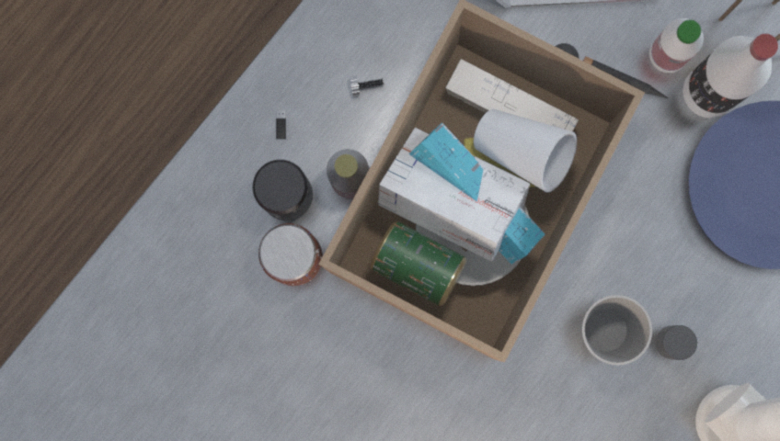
lens-to-bottle at (729, 74) distance	1.71 m
camera-to-marker at (625, 77) distance	1.91 m
distance the box at (502, 97) to the cup at (617, 330)	0.36 m
lens-to-cup at (617, 330) distance	1.89 m
depth of the box at (502, 97)	1.82 m
